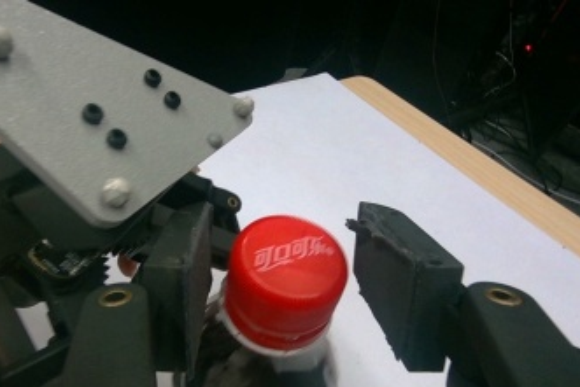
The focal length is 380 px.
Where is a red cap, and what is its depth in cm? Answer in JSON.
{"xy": [288, 270], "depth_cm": 8.7}
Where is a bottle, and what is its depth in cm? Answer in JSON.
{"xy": [251, 323], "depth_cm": 8.7}
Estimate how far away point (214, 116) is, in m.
0.087
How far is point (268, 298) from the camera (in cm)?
8.2
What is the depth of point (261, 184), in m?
0.412
